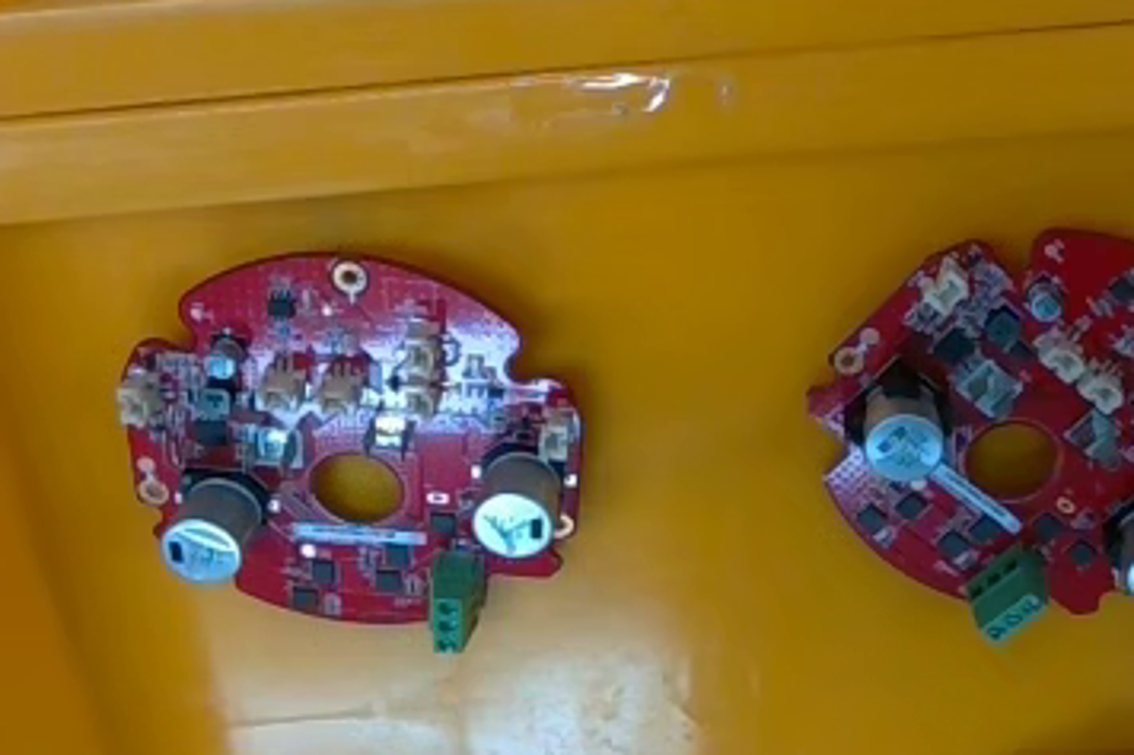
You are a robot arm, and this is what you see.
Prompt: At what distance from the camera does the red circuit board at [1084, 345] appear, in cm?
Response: 25.0 cm

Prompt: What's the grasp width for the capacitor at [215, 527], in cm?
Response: 1.4 cm

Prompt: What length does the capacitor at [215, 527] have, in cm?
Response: 2.2 cm

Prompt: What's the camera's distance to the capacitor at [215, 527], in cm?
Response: 24.4 cm

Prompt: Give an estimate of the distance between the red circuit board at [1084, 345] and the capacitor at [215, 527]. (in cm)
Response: 17.5 cm

